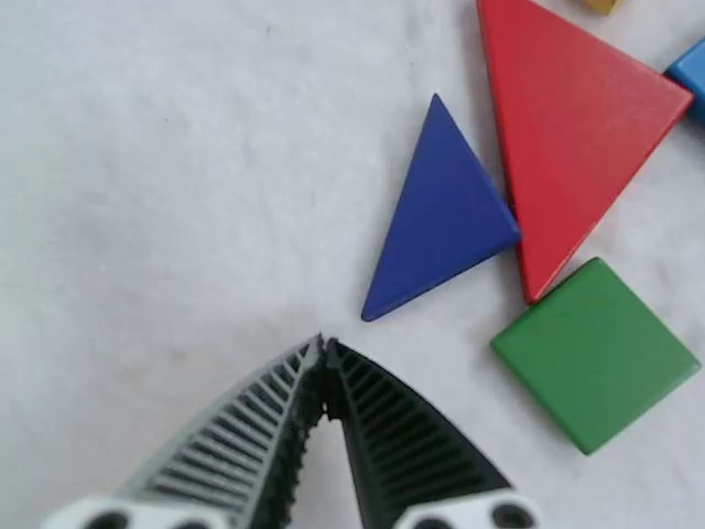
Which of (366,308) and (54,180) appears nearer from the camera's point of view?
(366,308)

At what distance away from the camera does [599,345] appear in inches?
4.55

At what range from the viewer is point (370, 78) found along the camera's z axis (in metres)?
0.148

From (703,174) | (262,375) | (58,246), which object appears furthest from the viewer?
(58,246)

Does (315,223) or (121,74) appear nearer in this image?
(315,223)

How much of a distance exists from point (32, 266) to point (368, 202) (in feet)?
0.360

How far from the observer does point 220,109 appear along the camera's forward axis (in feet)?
0.510

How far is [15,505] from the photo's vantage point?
0.484 ft

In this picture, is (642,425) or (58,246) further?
(58,246)

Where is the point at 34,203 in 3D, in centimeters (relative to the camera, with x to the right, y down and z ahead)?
(-10.4, -2.1, 16.3)

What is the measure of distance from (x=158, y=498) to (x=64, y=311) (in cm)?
9.9

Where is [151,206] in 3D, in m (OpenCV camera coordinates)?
(-0.062, -0.019, 0.155)

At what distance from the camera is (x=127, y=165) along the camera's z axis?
0.159 metres

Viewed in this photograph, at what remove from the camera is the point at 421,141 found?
5.33 inches

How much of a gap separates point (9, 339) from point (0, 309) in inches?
0.43

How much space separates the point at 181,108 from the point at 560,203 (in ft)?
0.381

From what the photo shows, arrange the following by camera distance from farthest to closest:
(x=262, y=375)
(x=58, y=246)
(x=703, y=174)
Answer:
(x=58, y=246) > (x=703, y=174) > (x=262, y=375)

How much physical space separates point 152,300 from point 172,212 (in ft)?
0.090

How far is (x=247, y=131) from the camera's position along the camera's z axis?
153 mm

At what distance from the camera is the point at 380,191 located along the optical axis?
0.142 meters

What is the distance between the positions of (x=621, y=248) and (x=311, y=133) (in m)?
0.091

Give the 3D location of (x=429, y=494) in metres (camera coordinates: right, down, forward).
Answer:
(0.012, 0.037, 0.081)

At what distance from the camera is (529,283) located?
12.2cm
